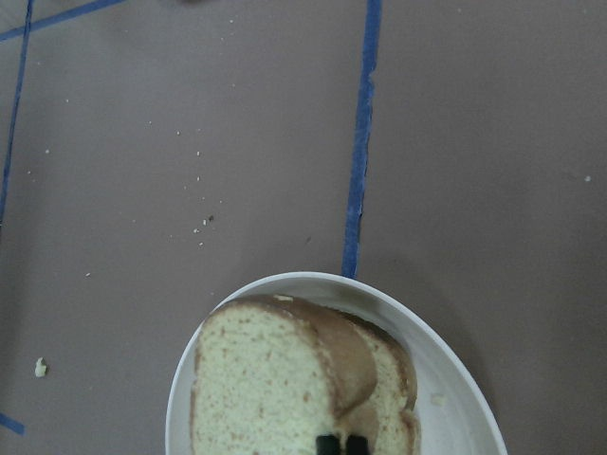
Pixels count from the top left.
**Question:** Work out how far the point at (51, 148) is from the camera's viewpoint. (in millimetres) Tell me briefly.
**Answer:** Maybe 426 millimeters.

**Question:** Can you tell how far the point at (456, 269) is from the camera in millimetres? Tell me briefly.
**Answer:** Roughly 227 millimeters.

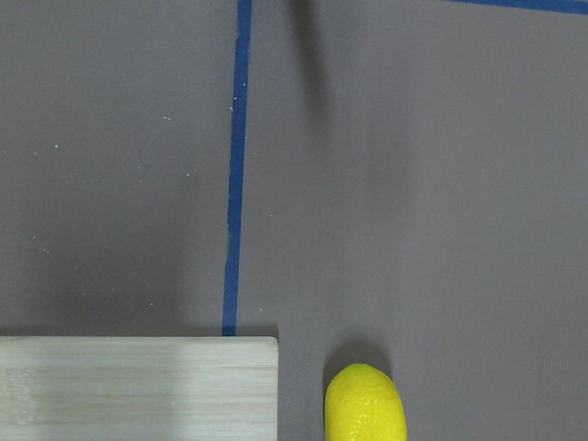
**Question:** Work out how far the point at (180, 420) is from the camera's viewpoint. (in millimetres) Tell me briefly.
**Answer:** Maybe 292 millimeters.

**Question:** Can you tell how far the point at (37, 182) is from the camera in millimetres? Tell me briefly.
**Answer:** Roughly 295 millimeters.

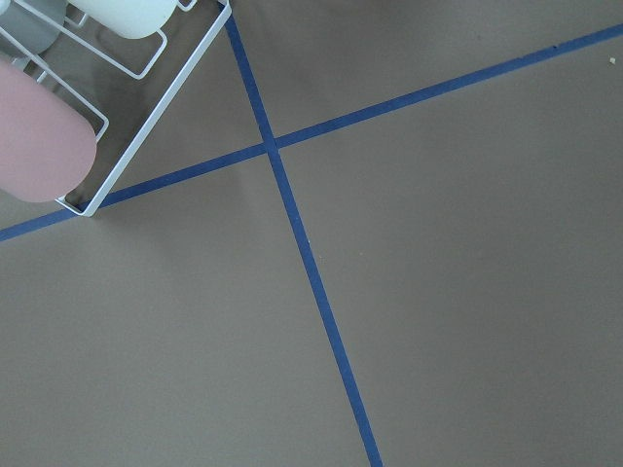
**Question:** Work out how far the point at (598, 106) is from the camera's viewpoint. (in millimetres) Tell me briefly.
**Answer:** Maybe 394 millimeters.

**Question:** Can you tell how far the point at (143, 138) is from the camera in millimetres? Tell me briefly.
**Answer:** Roughly 396 millimeters.

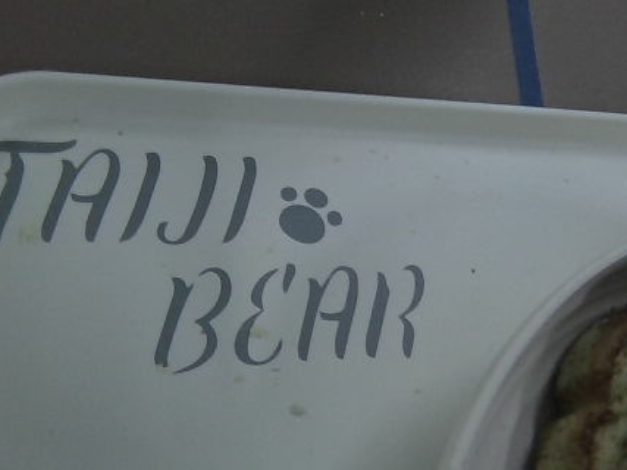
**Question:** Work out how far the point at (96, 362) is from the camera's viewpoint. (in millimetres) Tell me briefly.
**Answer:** Maybe 185 millimeters.

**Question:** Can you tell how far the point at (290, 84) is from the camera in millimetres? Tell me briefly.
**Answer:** Roughly 231 millimeters.

